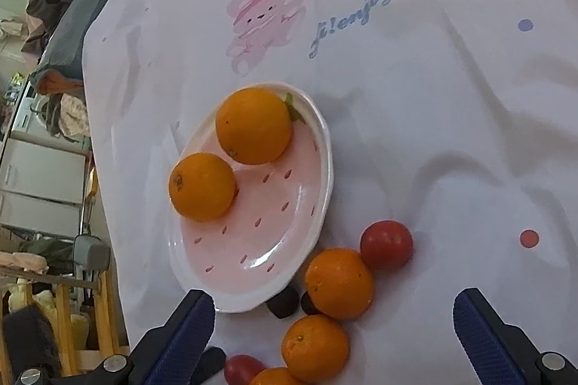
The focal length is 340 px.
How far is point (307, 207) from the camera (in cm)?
24.8
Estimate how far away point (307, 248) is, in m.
0.215
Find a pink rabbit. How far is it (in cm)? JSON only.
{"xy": [263, 17], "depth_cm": 33.0}
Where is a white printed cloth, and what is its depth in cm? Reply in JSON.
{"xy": [537, 44], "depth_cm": 16.1}
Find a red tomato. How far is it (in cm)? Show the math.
Location: (385, 244)
Opposite edges: (360, 245), (413, 245)
Apparent size = 413 - 360 = 53 px
True size: about 3.0 cm
Distance = focal length * true size / apparent size = 340 * 3.0 / 53 = 19.2 cm
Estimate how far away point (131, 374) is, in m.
0.066
